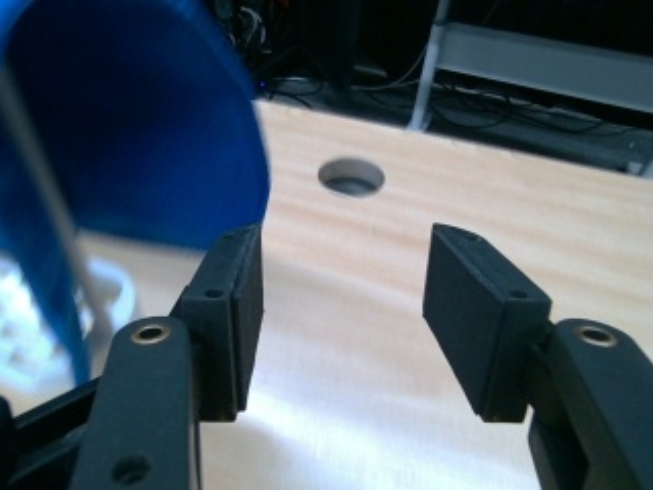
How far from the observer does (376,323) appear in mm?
238

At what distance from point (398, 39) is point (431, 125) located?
16.08 inches

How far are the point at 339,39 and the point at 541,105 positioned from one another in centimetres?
89.4

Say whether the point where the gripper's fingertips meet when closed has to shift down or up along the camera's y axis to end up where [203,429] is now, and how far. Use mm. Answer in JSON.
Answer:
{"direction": "down", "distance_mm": 75}

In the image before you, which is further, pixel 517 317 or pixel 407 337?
pixel 407 337

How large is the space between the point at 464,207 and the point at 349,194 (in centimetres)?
8.0

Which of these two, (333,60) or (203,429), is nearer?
(203,429)

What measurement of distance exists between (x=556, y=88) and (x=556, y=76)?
1.53 inches

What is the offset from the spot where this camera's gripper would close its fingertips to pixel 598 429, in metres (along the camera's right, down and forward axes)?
(0.029, 0.016, -0.058)

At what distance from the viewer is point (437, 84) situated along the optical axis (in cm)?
187.1

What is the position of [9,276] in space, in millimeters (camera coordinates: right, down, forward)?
(-172, 17, 232)

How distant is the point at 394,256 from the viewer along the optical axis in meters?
0.28

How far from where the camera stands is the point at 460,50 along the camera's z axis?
141.6 cm

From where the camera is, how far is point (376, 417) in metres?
0.20

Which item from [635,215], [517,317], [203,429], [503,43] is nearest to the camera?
[517,317]

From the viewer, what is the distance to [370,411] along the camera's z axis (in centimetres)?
20.2

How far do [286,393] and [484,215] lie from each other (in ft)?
0.61

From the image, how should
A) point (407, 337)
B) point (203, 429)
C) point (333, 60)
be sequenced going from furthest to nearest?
point (333, 60) → point (407, 337) → point (203, 429)

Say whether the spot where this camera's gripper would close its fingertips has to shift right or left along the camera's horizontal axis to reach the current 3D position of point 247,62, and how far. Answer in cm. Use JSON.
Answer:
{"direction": "left", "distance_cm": 30.6}

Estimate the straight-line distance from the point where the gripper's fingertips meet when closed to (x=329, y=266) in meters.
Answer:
0.15

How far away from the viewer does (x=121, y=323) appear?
0.647 feet

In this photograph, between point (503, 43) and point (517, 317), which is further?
point (503, 43)

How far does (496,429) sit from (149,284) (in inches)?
7.59

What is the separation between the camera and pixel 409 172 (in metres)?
0.34

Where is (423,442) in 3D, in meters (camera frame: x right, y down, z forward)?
(0.042, 0.086, 0.194)

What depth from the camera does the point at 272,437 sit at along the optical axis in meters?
0.19

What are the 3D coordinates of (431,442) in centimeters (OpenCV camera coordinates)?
(4.6, 8.6, 19.4)
